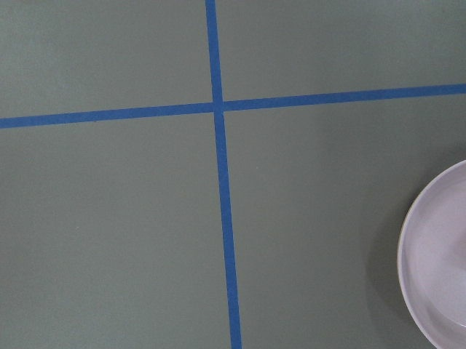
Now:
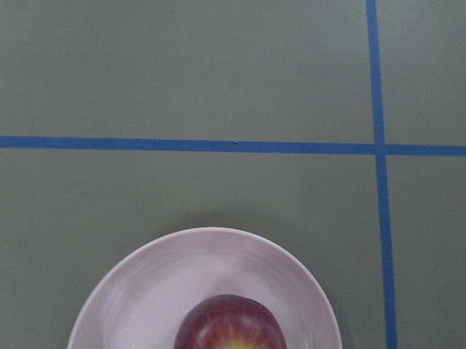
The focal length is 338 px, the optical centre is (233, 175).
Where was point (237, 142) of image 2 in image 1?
out of view
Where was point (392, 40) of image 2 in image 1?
out of view
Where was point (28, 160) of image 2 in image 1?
[331, 128]
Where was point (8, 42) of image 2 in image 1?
[298, 33]
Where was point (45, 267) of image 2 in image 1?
[358, 211]
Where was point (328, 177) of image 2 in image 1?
out of view
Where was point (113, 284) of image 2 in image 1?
[420, 218]
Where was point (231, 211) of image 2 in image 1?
out of view
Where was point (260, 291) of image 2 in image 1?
out of view
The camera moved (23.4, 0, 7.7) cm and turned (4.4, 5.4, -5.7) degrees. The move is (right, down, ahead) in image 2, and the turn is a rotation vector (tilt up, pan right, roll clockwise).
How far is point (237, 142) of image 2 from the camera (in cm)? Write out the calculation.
In image 1: out of view, so can't triangulate
Depth by eye ≈ 29.0 cm
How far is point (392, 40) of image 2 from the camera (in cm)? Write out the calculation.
In image 1: out of view, so can't triangulate
Depth by eye ≈ 31.7 cm
